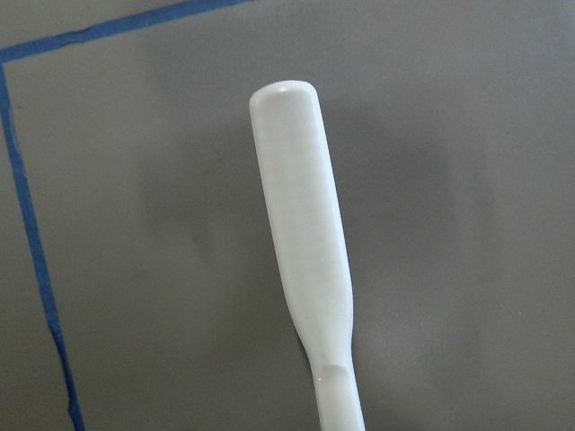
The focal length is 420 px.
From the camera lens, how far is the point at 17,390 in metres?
0.309

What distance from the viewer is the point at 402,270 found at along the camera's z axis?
287mm

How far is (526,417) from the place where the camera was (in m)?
0.288

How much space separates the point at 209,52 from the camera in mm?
287

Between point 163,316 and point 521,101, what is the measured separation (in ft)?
0.945

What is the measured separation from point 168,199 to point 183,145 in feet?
0.130

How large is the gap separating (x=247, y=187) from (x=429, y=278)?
14.1 centimetres

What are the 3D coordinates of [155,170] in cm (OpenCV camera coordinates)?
(-9.4, -3.1, 29.4)

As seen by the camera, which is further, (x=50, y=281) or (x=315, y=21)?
(x=50, y=281)

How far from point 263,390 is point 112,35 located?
273mm

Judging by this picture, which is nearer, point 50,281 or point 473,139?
point 473,139

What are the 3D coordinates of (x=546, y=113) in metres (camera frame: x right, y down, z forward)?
(0.172, -0.067, 0.276)

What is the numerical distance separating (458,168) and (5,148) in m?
0.320

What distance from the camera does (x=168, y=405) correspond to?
30.3cm

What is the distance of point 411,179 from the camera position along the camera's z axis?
0.931 feet

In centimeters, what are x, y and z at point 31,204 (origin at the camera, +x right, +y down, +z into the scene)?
(-18.6, -0.7, 30.1)

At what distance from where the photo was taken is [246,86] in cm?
28.7

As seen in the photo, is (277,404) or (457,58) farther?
(277,404)

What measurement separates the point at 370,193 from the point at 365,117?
0.052m

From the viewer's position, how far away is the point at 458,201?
0.927 feet

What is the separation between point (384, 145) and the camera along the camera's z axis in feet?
0.930
